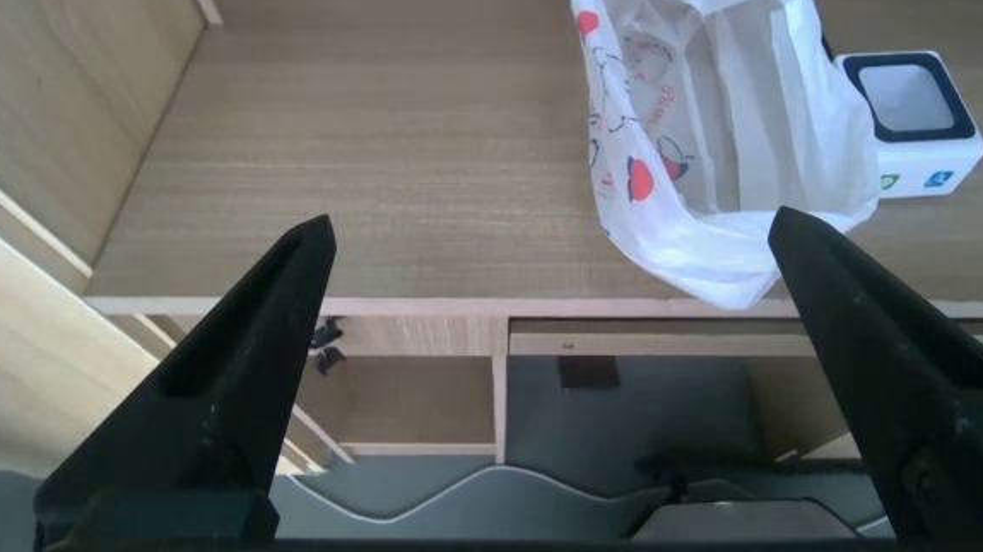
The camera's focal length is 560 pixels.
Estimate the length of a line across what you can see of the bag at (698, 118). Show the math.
Real span ≈ 19.1 cm
Edge pixels: (591, 131), (864, 100)
Span in pixels = √((864 - 591)² + (131 - 100)²) = 275 px
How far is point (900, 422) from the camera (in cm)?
8.5
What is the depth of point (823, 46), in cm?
40.1
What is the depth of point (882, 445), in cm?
8.9
